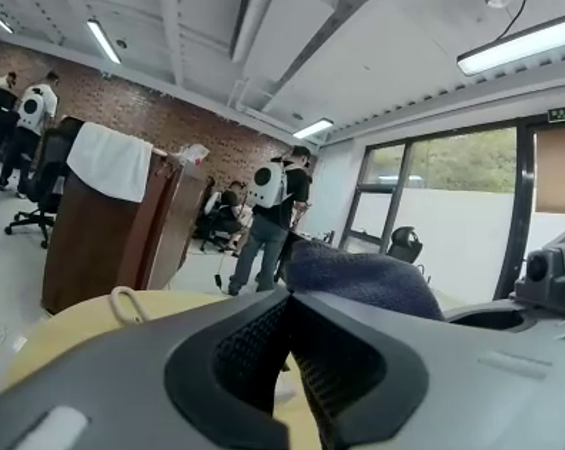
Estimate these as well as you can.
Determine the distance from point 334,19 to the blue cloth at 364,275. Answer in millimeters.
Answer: It's about 2417 mm.
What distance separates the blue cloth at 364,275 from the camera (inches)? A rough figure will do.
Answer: Roughly 4 in.
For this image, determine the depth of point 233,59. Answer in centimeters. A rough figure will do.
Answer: Its depth is about 210 cm.
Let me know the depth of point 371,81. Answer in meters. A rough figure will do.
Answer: Its depth is about 2.21 m.
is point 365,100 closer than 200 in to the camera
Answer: Yes
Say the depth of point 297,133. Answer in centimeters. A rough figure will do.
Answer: Somewhere near 371 cm.
